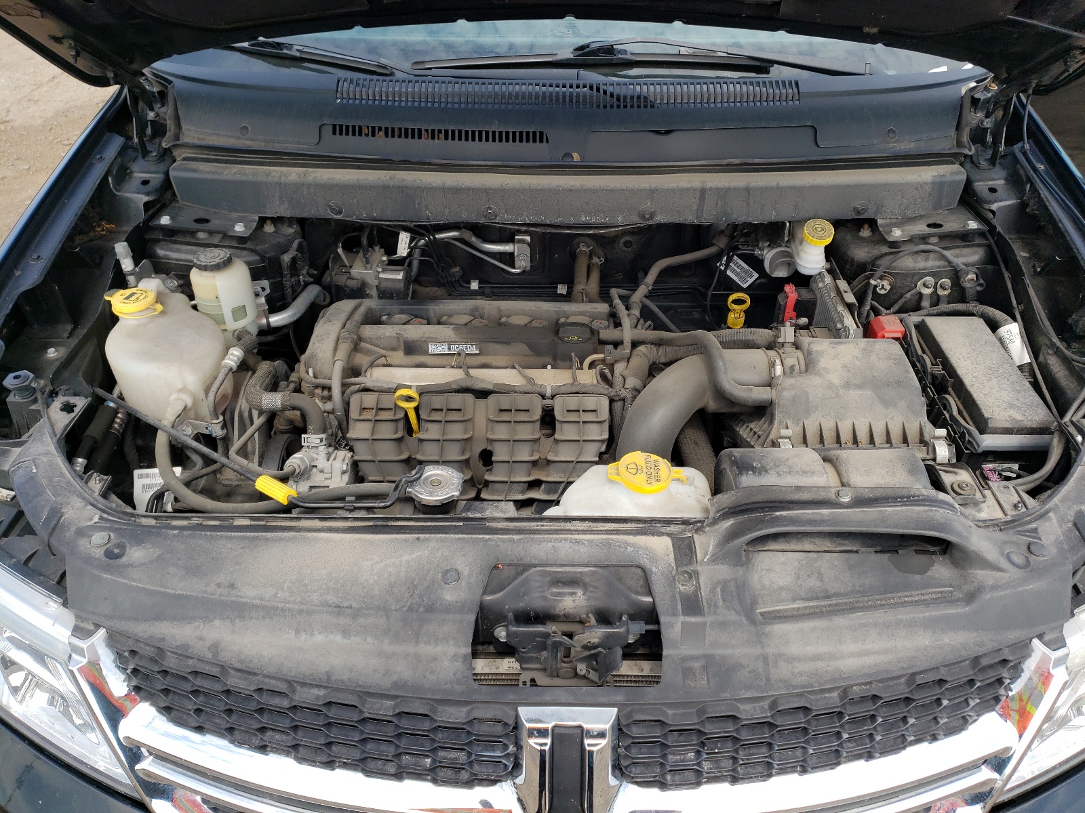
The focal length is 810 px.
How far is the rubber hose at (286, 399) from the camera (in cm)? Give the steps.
Opposite edges: (246, 387), (325, 424)
Real size ≈ 12.7 cm
Apparent size = √((325 − 246)² + (424 − 387)²) = 87 px
Distance = focal length × real size ÷ apparent size = 810 × 12.7 ÷ 87 = 118.2 cm
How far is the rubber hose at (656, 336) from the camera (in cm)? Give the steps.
Opposite edges: (598, 337), (776, 337)
Real size ≈ 28.5 cm
Apparent size = 776 − 598 = 178 px
Distance = focal length × real size ÷ apparent size = 810 × 28.5 ÷ 178 = 129.7 cm
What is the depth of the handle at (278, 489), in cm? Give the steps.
Opposite edges: (259, 476), (294, 496)
Real size ≈ 4.8 cm
Apparent size = √((294 − 259)² + (496 − 476)²) = 40 px
Distance = focal length × real size ÷ apparent size = 810 × 4.8 ÷ 40 = 97.2 cm
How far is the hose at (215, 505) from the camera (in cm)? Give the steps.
Opposite edges: (157, 432), (284, 510)
Real size ≈ 18.9 cm
Apparent size = √((284 − 157)² + (510 − 432)²) = 149 px
Distance = focal length × real size ÷ apparent size = 810 × 18.9 ÷ 149 = 102.7 cm
